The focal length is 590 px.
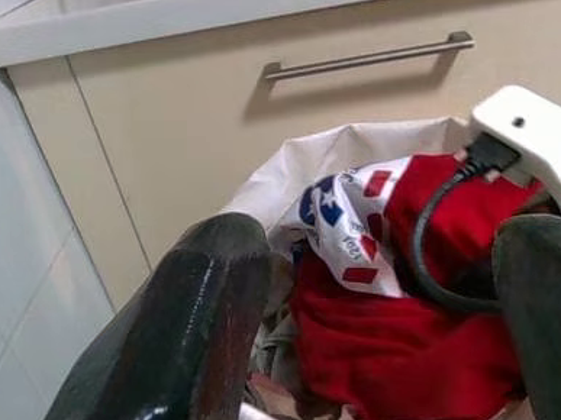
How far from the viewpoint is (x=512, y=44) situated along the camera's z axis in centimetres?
51.9

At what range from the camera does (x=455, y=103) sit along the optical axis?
0.55 meters

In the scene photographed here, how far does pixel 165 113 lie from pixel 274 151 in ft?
0.36

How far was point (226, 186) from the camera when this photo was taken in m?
0.59

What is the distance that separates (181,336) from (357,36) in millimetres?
489

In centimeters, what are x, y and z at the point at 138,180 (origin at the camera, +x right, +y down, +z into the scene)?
(-14.0, -2.9, 59.5)

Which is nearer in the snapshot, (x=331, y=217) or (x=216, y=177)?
(x=331, y=217)

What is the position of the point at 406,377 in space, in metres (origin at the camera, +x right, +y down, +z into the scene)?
(0.068, 0.090, 0.311)

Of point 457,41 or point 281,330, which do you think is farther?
point 457,41

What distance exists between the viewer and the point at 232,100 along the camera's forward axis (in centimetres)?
55.1

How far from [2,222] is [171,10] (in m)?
0.23

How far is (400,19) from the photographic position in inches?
20.02

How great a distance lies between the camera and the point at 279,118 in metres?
0.56

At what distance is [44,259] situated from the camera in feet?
1.84

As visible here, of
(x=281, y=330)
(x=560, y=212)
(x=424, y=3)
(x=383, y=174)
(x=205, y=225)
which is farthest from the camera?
(x=424, y=3)

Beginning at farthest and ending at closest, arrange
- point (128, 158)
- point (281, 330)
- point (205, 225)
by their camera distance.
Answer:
point (128, 158) → point (281, 330) → point (205, 225)

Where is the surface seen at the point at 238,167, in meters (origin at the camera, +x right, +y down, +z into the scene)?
(-0.040, -0.041, 0.584)

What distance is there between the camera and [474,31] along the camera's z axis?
20.22 inches

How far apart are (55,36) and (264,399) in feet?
1.18

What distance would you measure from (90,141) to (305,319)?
31.0cm

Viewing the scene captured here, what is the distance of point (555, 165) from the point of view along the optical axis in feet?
0.83

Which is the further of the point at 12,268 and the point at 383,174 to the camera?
the point at 12,268

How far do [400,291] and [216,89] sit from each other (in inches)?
11.27
